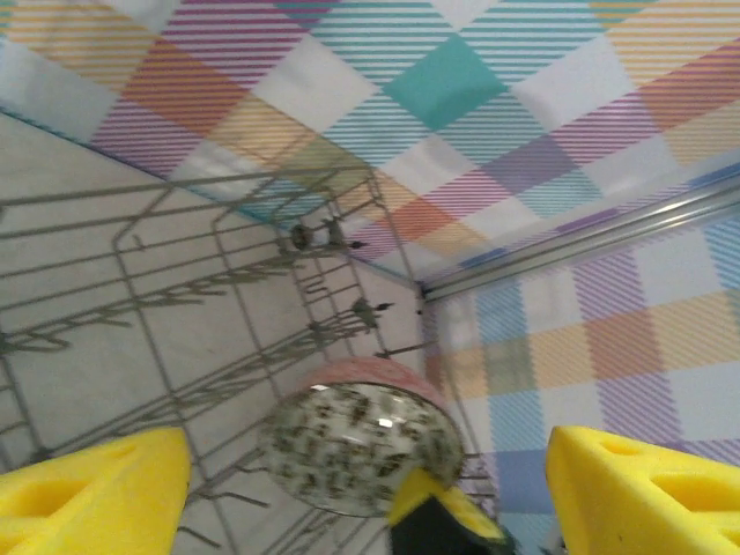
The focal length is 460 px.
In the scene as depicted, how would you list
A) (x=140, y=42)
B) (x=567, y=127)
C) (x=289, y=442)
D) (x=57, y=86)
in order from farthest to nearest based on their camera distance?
(x=567, y=127)
(x=57, y=86)
(x=140, y=42)
(x=289, y=442)

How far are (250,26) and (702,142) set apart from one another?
0.499 meters

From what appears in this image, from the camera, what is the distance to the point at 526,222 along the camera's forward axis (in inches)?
26.48

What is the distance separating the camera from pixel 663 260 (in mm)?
626

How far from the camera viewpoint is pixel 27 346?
1.225ft

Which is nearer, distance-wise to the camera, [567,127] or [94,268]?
[94,268]

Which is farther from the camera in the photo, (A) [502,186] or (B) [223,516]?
(A) [502,186]

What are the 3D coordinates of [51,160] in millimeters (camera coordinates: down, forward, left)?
(-116, 439, 305)

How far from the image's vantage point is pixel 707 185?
580 millimetres

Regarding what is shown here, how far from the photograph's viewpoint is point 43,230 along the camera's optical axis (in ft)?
1.361

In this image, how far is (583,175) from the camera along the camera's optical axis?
0.565m

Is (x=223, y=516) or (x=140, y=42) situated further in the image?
(x=223, y=516)

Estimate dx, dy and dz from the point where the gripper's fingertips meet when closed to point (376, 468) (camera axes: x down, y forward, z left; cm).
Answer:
(8.5, 19.5, -0.7)

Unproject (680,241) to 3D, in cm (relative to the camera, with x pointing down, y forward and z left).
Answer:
(-5.2, 61.8, -43.6)

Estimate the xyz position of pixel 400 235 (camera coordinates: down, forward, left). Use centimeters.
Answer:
(-6.7, 69.7, -5.7)

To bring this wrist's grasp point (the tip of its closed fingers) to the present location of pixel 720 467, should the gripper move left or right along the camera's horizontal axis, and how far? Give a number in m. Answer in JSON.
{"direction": "right", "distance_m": 0.055}

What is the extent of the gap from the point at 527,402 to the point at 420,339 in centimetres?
20.7

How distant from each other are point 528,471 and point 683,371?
25.6 cm

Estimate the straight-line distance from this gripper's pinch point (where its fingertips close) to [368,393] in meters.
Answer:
0.184

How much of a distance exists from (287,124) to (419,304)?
47.2 centimetres

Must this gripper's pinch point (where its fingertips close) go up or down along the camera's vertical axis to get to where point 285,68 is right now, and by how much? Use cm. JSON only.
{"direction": "up", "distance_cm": 22.4}

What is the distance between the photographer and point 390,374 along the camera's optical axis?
0.901 feet

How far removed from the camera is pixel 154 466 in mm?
79

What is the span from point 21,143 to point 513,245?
0.655 meters

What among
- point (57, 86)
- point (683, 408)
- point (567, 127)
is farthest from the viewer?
point (683, 408)

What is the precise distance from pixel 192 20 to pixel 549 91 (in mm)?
328

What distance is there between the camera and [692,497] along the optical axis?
0.071 metres
